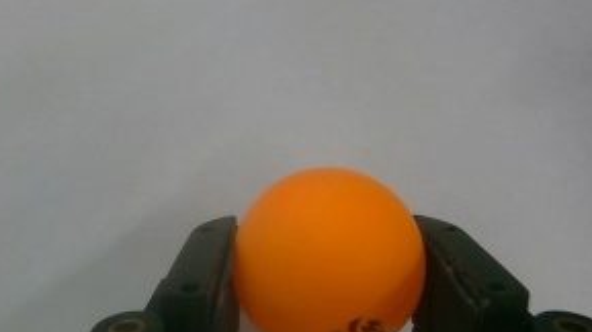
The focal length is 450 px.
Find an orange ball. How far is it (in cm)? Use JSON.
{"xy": [330, 251], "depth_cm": 6.8}
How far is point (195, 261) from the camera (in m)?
0.081
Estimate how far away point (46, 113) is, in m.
0.136
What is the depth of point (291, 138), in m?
0.154
